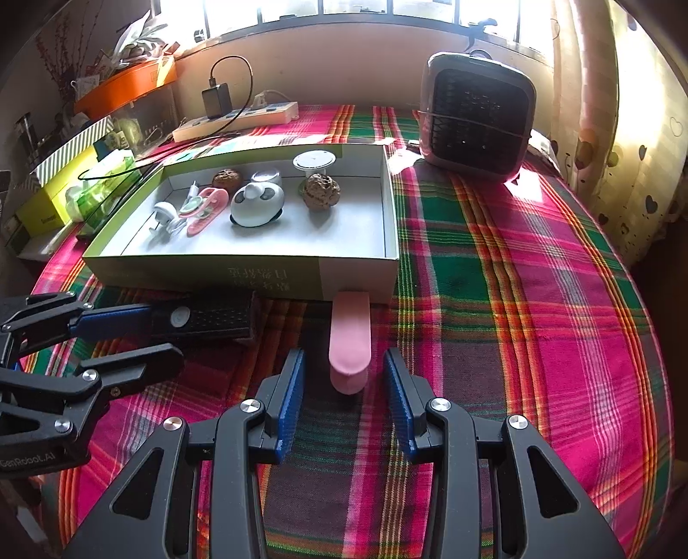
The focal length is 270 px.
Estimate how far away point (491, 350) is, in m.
0.13
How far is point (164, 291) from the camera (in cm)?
15.7
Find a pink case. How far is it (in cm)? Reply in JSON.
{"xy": [349, 330], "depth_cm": 11.6}
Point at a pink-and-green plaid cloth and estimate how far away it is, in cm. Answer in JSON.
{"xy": [517, 309], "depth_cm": 14.1}
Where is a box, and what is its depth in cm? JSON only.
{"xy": [306, 255], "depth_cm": 12.0}
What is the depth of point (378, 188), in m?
0.22
